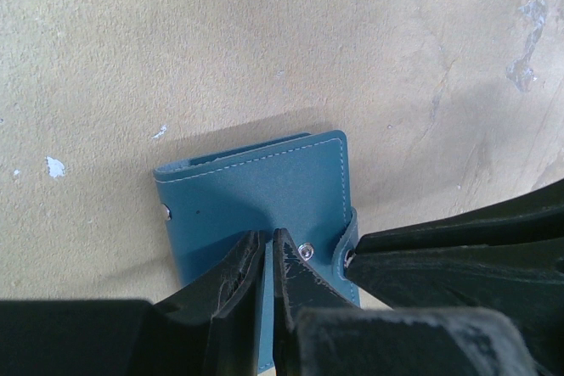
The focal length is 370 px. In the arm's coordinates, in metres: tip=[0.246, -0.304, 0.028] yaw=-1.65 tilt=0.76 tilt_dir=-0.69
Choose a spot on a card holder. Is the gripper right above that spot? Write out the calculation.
Card holder: pixel (262, 182)
Going straight down, the gripper lands at: (247, 221)
Offset right in the picture: about -0.002 m
Offset up in the picture: about 0.023 m
Picture right, in the arm's axes = (cos(yaw), sin(yaw)) = (cos(-1.65), sin(-1.65)) = (-0.079, -0.997)
Picture up, in the arm's axes = (-sin(yaw), cos(yaw)) = (0.997, -0.079)
Move = offset right * picture right + offset up * picture up = -0.002 * (-0.079, -0.997) + 0.023 * (0.997, -0.079) = (0.023, 0.000) m
Goal = tip + move = (0.246, -0.304) + (0.023, 0.000) = (0.269, -0.304) m
Distance to move = sqrt(0.023^2 + 0.000^2) = 0.023 m
Lined up (within 0.02 m)? 0.023 >= 0.02, so no
